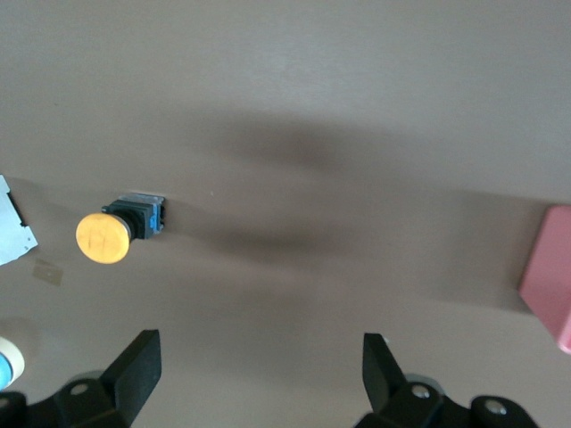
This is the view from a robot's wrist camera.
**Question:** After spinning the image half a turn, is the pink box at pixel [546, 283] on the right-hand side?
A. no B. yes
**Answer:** A

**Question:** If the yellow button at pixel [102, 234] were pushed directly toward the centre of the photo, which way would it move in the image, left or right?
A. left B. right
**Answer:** B

